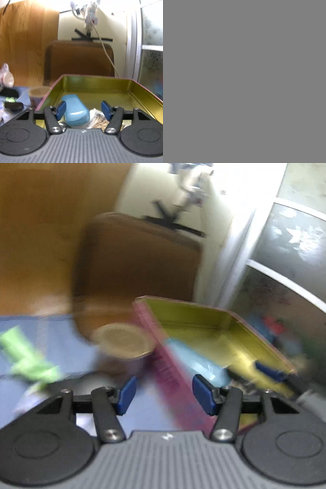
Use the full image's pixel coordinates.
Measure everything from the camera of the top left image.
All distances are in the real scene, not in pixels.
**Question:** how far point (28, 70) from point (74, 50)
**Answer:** 11.2 inches

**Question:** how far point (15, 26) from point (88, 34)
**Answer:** 17.3 inches

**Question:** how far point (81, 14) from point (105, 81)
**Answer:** 14.9 inches

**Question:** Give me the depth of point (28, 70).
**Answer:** 18.7 inches

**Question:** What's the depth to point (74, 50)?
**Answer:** 17.7 inches

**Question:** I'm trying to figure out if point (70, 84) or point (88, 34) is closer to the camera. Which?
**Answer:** point (70, 84)

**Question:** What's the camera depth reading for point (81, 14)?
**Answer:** 16.5 inches

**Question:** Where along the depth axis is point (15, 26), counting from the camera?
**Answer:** 14.9 inches

